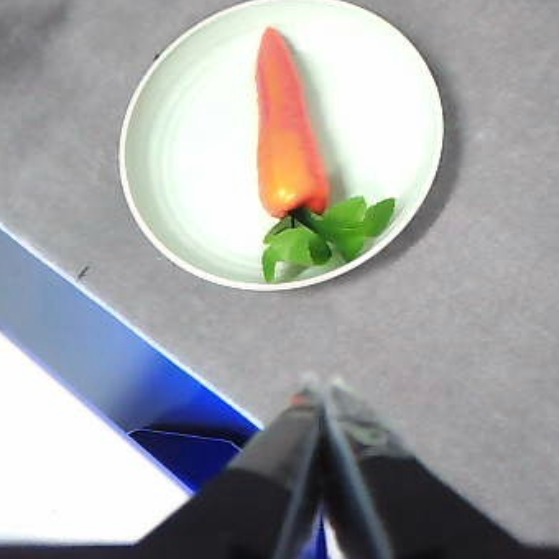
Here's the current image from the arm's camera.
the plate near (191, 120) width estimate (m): 0.199
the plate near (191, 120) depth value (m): 0.486
